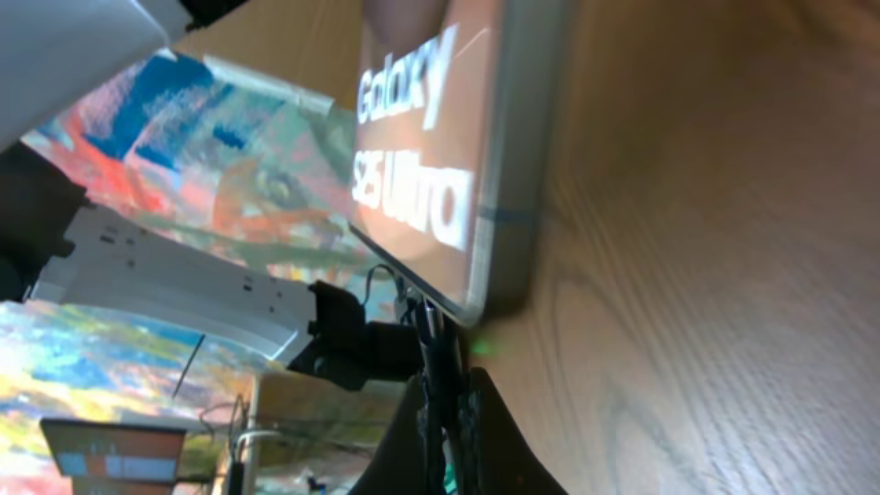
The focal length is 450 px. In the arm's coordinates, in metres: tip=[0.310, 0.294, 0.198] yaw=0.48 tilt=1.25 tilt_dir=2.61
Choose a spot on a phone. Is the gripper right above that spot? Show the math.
Phone: pixel (444, 98)
Going straight down, the gripper lands at: (850, 453)
Error right in the image ≈ 0.047 m (as if seen from straight overhead; perspective puts the point's pixel left of the landing spot)
Error up in the image ≈ 0.033 m
Image right, in the arm's axes = (cos(yaw), sin(yaw)) = (cos(0.48), sin(0.48)) = (0.887, 0.462)
Image up, in the arm's axes = (-sin(yaw), cos(yaw)) = (-0.462, 0.887)
Move = error right × image right + error up × image up = 0.047 × (0.887, 0.462) + 0.033 × (-0.462, 0.887) = (0.026, 0.051) m
Target = tip + move = (0.310, 0.294) + (0.026, 0.051) = (0.336, 0.345) m
Length of the move = √(0.026² + 0.051²) = 0.057 m
Lined up (within 0.02 m)? 0.057 ≥ 0.02, so no
